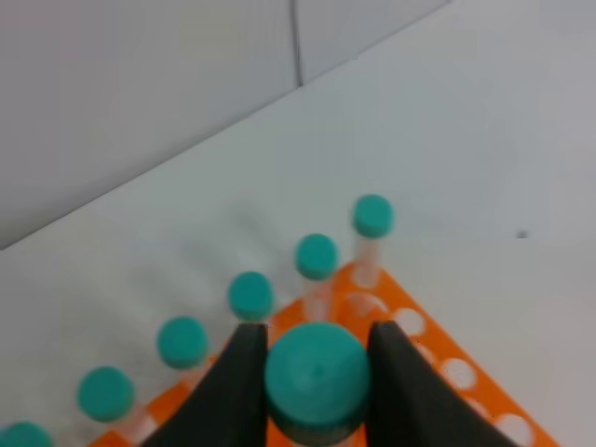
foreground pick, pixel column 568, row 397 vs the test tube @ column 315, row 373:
the test tube @ column 315, row 373
